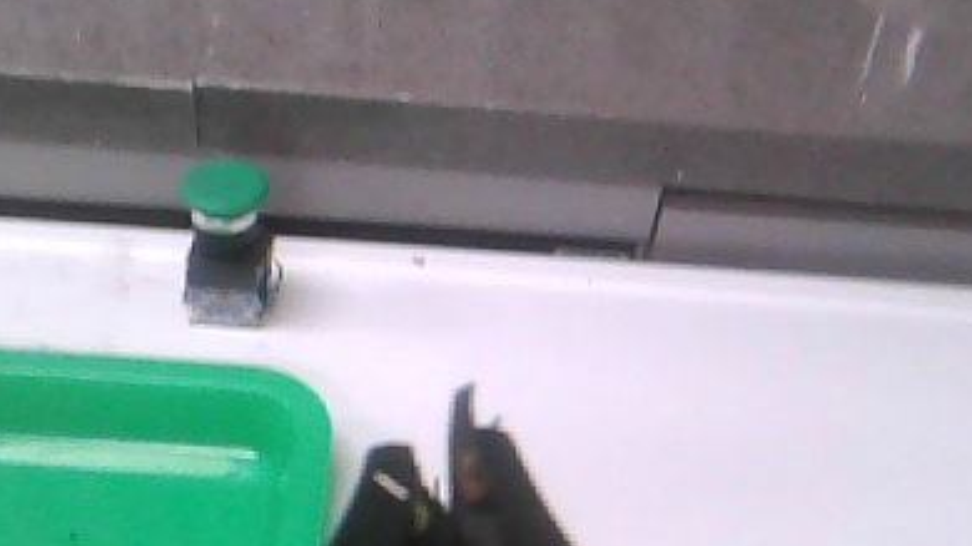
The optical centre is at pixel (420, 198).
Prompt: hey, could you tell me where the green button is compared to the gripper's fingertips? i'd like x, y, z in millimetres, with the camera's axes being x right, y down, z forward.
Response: (-90, -36, 415)

